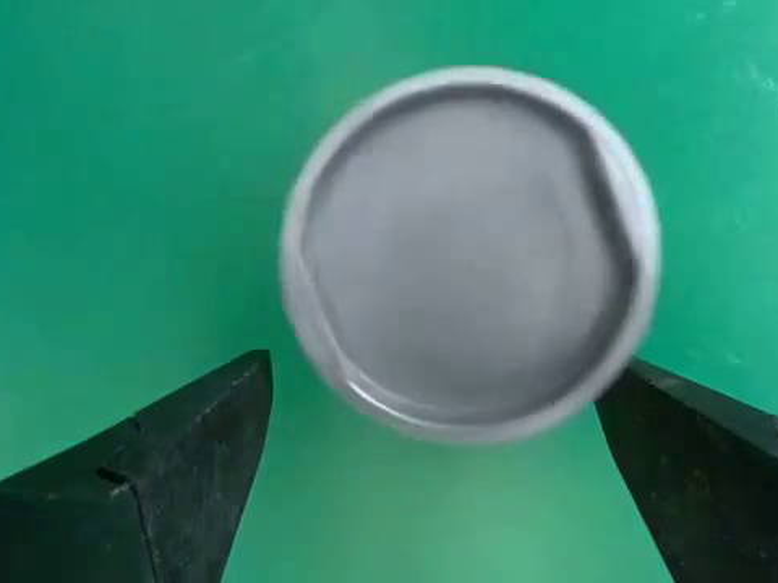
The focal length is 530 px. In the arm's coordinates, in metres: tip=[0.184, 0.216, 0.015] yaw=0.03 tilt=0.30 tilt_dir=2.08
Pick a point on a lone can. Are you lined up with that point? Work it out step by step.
Lone can: at (470, 251)
Going straight down, the gripper lands at: (446, 377)
Gap right in the image ≈ 0.006 m
Gap up in the image ≈ 0.027 m
Image right, in the arm's axes = (cos(yaw), sin(yaw)) = (cos(0.03), sin(0.03)) = (1.000, 0.030)
Image up, in the arm's axes = (-sin(yaw), cos(yaw)) = (-0.030, 1.000)
Move = gap right × image right + gap up × image up = 0.006 × (1.000, 0.030) + 0.027 × (-0.030, 1.000) = (0.005, 0.027) m
Target = tip + move = (0.184, 0.216) + (0.005, 0.027) = (0.189, 0.243) m
Distance to move = √(0.005² + 0.027²) = 0.027 m
Lined up (within 0.02 m)? 0.027 ≥ 0.02, so no
